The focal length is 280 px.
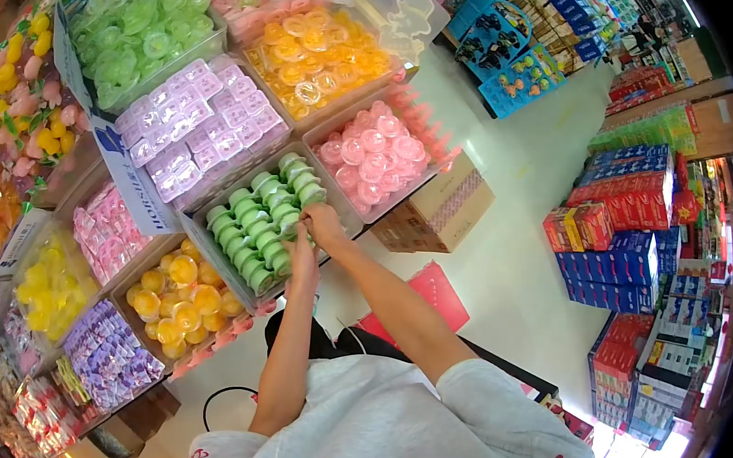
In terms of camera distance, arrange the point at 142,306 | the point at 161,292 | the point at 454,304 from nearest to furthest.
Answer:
the point at 142,306 → the point at 161,292 → the point at 454,304

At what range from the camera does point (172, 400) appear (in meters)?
1.046

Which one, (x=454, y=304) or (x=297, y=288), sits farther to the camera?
(x=454, y=304)

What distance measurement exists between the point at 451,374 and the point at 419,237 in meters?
0.739

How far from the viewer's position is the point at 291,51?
0.493 m

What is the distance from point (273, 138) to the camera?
1.741ft

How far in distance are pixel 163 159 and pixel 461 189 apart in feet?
2.931

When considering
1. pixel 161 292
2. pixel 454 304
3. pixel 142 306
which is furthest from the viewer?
pixel 454 304

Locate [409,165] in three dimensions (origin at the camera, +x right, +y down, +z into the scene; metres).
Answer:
(0.112, -0.161, 0.708)

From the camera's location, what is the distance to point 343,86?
0.572m

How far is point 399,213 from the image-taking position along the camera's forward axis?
1025mm

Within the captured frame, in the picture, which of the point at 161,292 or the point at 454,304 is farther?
the point at 454,304

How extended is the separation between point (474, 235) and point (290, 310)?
1832mm

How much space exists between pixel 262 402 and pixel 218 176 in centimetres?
42.9

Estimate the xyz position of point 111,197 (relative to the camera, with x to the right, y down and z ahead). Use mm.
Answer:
(-552, -74, 430)

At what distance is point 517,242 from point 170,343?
2.202 meters

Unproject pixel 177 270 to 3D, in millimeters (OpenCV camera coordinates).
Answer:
(-401, 88, 504)

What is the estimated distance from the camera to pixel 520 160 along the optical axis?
182.5 cm

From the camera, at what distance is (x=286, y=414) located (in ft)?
1.169

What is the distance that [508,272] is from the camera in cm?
201.3

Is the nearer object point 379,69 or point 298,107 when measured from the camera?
point 298,107

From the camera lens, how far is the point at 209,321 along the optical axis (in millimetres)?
552

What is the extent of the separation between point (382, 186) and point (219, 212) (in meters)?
0.391
